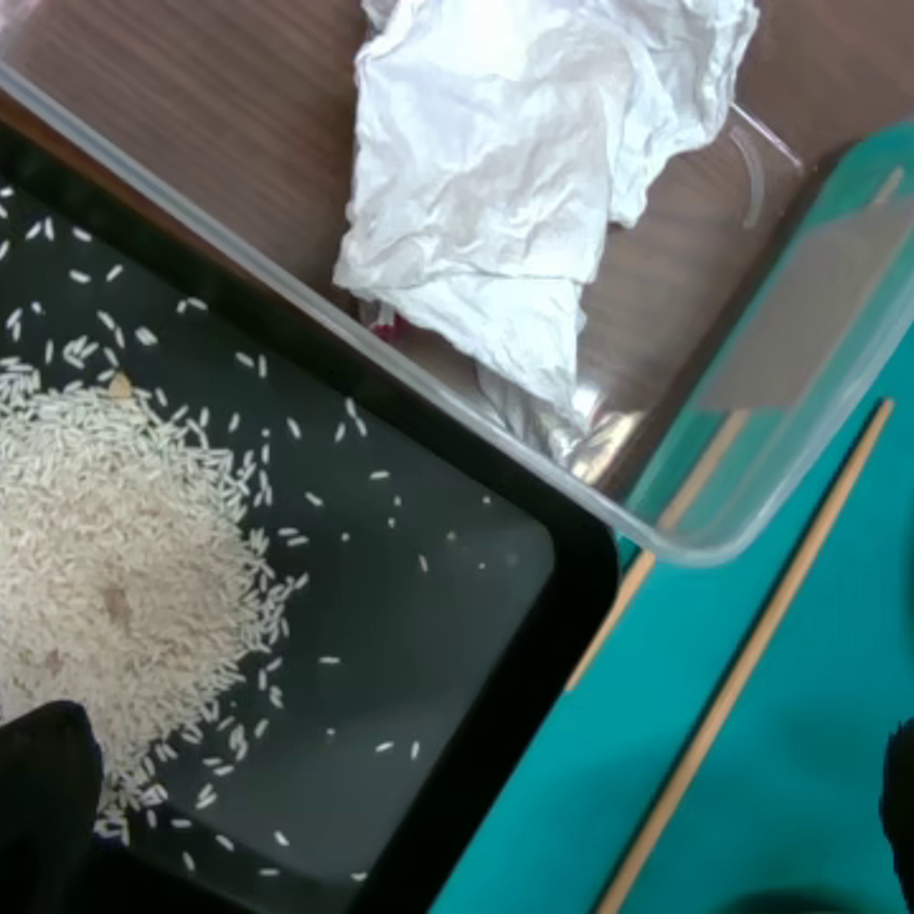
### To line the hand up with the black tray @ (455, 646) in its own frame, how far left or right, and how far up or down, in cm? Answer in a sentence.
Go 1.5 cm left and 11.5 cm down.

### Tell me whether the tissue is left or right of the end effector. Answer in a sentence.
I'd say right.

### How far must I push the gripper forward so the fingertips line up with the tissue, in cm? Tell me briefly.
About 20.2 cm.

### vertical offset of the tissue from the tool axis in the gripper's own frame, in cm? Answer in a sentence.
Moving 6.0 cm up aligns it.

